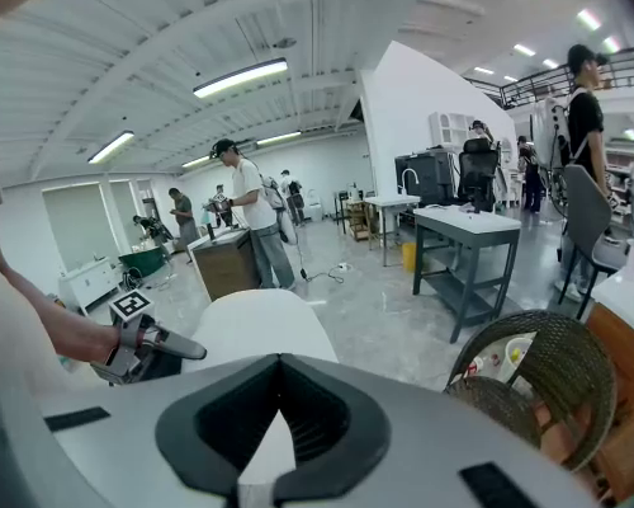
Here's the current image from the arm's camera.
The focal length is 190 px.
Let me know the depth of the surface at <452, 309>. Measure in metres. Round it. Approx. 1.5 m
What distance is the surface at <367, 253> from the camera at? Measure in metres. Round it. Approx. 2.9 m
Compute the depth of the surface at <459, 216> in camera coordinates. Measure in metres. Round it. Approx. 1.2 m
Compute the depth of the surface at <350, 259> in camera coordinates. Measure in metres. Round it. Approx. 2.8 m
